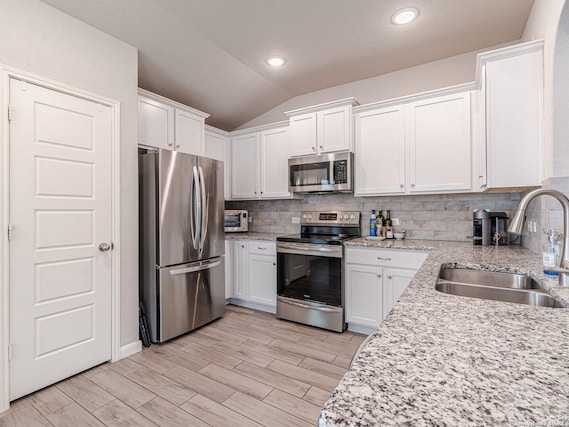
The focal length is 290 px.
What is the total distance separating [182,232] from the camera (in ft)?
9.22

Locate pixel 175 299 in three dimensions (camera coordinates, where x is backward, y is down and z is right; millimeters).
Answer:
(-2767, 814, -1032)

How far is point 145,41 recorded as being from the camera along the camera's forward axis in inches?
99.4

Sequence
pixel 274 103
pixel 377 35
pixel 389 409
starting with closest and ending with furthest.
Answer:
pixel 389 409
pixel 377 35
pixel 274 103

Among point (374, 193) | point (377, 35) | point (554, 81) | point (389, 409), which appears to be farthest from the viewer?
point (374, 193)

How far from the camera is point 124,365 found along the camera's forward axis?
234 cm

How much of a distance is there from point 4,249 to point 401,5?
3241 mm

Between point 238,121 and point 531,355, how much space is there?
4197mm

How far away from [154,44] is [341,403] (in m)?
3.03

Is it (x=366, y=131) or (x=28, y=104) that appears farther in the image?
(x=366, y=131)

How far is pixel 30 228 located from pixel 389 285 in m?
2.87

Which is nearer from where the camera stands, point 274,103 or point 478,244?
point 478,244

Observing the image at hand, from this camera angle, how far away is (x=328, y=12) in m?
2.36

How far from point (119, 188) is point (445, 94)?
303 cm

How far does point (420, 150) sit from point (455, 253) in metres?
1.16

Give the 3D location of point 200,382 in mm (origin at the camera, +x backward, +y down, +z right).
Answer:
(-2129, 1228, -611)

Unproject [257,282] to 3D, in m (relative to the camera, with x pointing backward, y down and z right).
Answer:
(-3.58, 0.84, -0.33)

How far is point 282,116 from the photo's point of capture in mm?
4106

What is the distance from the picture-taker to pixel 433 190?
2.87 metres

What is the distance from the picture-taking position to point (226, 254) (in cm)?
372

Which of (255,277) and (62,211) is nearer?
(62,211)

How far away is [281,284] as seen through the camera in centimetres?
331

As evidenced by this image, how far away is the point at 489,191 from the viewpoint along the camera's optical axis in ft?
8.38
